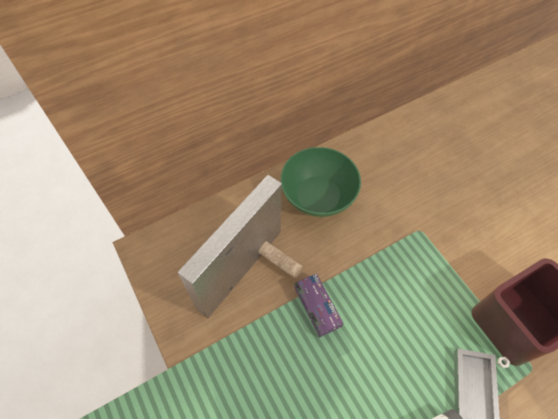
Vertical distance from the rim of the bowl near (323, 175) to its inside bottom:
4.5 cm
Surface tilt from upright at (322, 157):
26°
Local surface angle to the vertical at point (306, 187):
90°
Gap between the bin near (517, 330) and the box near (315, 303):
19.1 cm
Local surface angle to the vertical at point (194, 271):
89°
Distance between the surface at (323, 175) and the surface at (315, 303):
23.4 cm
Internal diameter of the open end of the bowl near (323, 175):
12.3 cm
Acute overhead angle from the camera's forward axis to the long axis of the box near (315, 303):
26°
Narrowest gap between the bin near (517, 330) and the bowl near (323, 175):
22.8 cm
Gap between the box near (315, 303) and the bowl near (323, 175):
8.9 cm
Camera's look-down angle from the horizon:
60°
